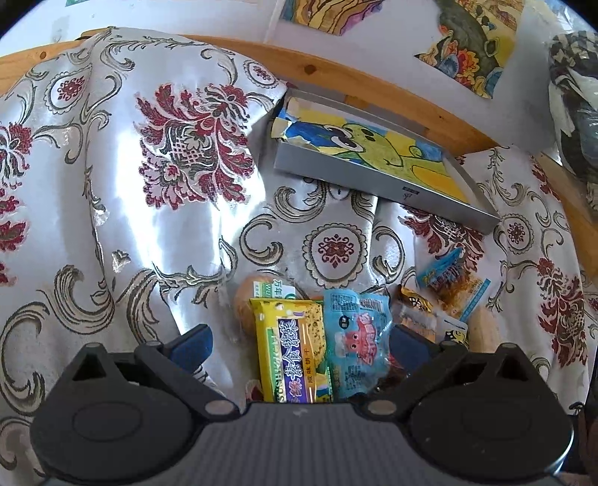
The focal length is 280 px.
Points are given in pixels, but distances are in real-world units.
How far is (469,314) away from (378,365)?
0.179 m

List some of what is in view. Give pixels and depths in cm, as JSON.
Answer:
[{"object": "yellow-green cracker pack", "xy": [292, 351], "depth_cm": 18.7}, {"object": "shallow silver box", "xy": [374, 180], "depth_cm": 31.1}, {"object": "floral satin cloth", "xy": [179, 239], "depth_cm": 21.7}, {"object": "wooden rail", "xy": [374, 86], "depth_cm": 44.3}, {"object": "bread roll", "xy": [245, 299], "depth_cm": 20.5}]

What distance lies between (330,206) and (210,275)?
0.171m

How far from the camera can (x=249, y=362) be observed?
192 mm

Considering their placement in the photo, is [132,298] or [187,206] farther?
[187,206]

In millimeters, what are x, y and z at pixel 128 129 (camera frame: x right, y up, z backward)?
(-156, 117, -192)

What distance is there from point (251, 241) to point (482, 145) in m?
0.589

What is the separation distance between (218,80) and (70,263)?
10.79 inches

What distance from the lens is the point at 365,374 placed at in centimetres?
19.3

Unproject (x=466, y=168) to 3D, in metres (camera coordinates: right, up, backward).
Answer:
(0.328, 0.181, -0.461)

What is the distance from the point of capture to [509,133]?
547 mm

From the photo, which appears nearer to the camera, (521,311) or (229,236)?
(229,236)

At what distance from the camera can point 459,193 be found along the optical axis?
44.1 centimetres

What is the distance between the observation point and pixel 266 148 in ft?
1.058

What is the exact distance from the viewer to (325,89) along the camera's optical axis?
17.64 inches

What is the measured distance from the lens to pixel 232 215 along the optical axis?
27.7 centimetres

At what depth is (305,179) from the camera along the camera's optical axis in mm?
333

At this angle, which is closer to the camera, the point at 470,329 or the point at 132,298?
the point at 132,298
